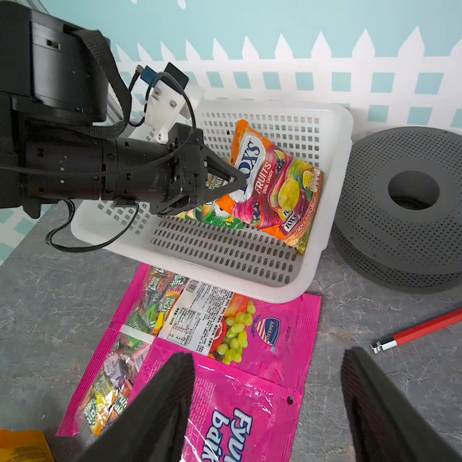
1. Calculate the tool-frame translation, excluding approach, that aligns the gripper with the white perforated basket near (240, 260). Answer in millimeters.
43 mm left, then 134 mm down.
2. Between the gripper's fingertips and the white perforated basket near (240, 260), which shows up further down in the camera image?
The gripper's fingertips.
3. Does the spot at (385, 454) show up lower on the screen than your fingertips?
Yes.
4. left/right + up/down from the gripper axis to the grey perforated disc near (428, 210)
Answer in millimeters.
183 mm right, then 32 mm down.
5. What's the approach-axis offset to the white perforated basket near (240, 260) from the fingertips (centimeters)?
Approx. 26.5 cm.
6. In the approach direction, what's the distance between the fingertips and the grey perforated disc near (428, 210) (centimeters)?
Approx. 21.1 cm.
